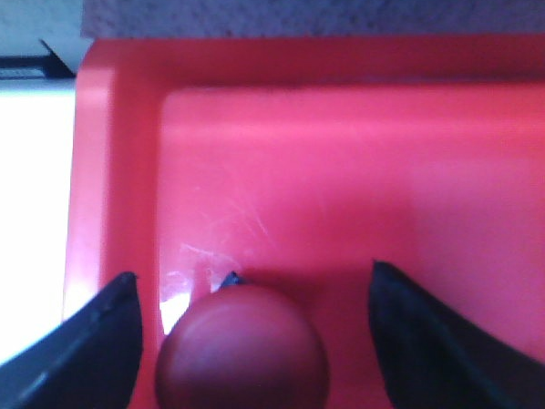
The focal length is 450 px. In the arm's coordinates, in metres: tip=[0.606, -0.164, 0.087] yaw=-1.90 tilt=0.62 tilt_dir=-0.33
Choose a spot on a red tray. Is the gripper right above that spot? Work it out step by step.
Red tray: at (282, 162)
Where the gripper would land: (261, 303)
Gap right in the image ≈ 0.011 m
Gap up in the image ≈ 0.055 m
Image right, in the arm's axes = (cos(yaw), sin(yaw)) = (cos(-1.90), sin(-1.90)) = (-0.323, -0.946)
Image up, in the arm's axes = (-sin(yaw), cos(yaw)) = (0.946, -0.323)
Move = gap right · image right + gap up · image up = 0.011 · (-0.323, -0.946) + 0.055 · (0.946, -0.323) = (0.048, -0.028) m
New position = tip + move = (0.606, -0.164) + (0.048, -0.028) = (0.654, -0.192) m
Length of the move = √(0.048² + (-0.028)²) = 0.056 m
Lined up (within 0.02 m)? 0.056 ≥ 0.02, so no
